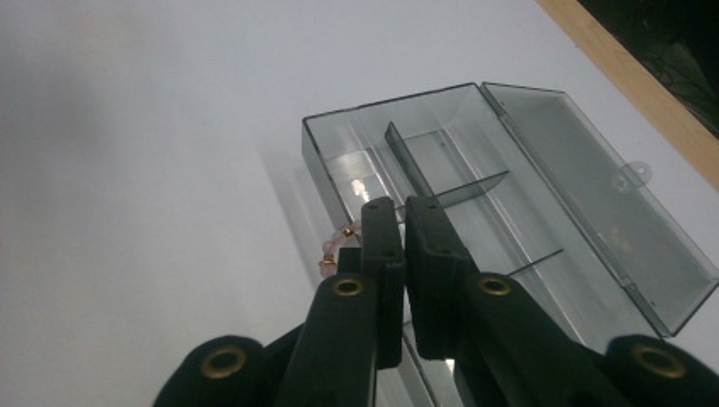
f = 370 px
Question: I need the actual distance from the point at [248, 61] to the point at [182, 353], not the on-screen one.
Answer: As the crow flies, the point at [248, 61] to the point at [182, 353] is 0.207 metres.

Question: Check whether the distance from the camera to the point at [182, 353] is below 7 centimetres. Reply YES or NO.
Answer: NO

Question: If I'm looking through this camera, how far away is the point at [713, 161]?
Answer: In camera coordinates, the point at [713, 161] has a depth of 0.346 metres.

